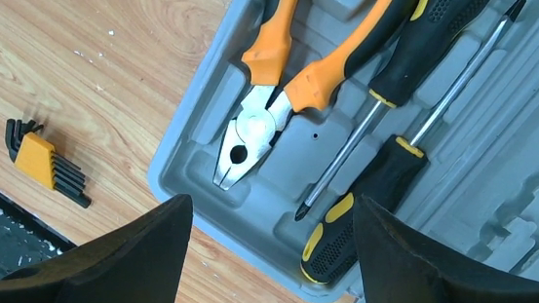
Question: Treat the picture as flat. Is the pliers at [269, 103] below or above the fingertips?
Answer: The pliers at [269, 103] appears above the fingertips in the picture.

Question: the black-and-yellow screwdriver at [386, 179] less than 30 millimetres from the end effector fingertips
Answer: No.

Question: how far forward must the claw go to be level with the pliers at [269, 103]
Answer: Around 53 millimetres forward.

